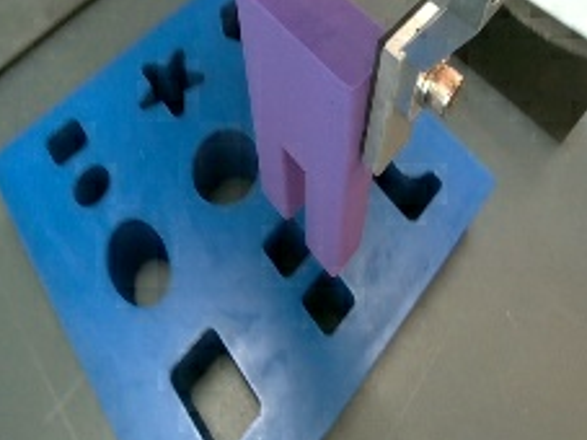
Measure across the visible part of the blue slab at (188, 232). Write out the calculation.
Real span ~ 23.7 cm
Opposite edges: (38, 125), (373, 364)
Apparent span = sqrt((373 - 38)**2 + (364 - 125)**2) = 412 px
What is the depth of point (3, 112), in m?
0.330
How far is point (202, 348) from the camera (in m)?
0.228
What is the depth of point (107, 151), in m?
0.258
